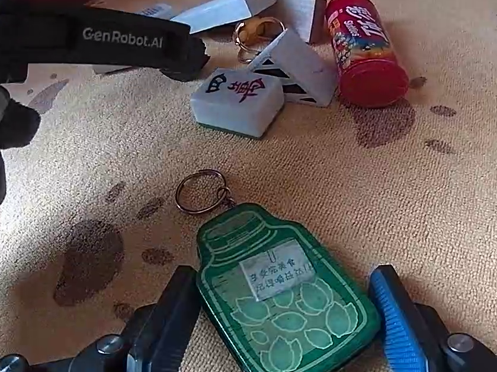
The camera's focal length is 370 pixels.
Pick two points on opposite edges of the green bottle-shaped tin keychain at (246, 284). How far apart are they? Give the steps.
Actual span ≈ 4.1 cm
Edge pixels: (208, 313), (312, 236)
Span in pixels = sqrt((312 - 208)^2 + (313 - 236)^2) = 129 px
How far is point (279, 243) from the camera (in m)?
0.116
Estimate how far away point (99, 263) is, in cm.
14.1
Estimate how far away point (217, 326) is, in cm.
10.3
